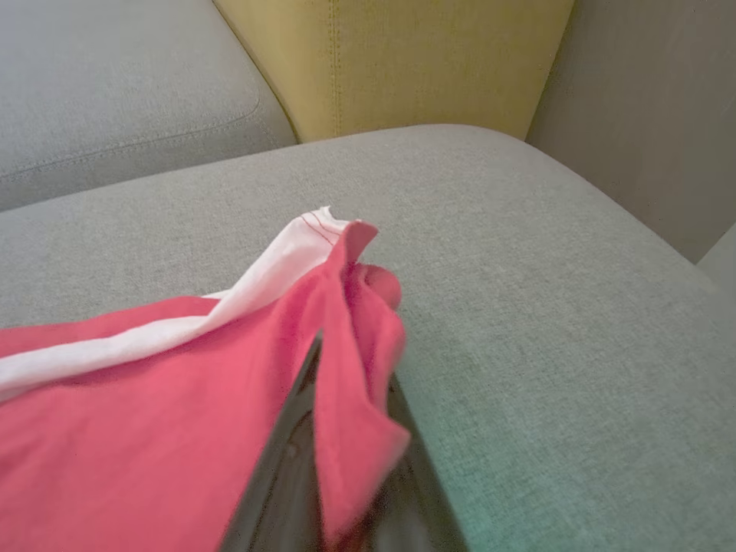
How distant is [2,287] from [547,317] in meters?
0.286

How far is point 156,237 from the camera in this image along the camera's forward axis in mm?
218

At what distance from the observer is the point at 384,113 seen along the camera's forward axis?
42.8cm

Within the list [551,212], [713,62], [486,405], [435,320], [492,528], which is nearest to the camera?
[492,528]

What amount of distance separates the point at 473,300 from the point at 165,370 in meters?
0.147

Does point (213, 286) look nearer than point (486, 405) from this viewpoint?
No

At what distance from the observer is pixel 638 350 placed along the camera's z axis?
18.2 centimetres

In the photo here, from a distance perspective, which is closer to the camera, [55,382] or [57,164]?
[55,382]

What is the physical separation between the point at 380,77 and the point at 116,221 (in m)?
0.291

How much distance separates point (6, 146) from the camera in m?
0.357

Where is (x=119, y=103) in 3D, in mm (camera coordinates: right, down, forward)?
(-267, -186, 400)

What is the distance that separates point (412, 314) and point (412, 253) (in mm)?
43

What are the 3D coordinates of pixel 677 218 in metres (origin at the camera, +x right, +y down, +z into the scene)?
(0.331, -0.062, 0.427)

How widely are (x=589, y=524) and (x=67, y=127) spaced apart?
518 millimetres

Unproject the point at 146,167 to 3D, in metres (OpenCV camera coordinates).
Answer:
(-0.239, -0.117, 0.401)

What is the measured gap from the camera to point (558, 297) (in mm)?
201

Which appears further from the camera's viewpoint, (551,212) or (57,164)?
(57,164)

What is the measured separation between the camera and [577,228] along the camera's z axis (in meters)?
0.244

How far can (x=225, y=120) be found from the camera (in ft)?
1.397

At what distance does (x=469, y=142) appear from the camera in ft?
1.057

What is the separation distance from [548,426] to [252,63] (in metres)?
0.536

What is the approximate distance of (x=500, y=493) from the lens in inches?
5.26

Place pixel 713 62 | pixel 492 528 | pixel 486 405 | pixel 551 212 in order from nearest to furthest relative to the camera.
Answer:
1. pixel 492 528
2. pixel 486 405
3. pixel 551 212
4. pixel 713 62
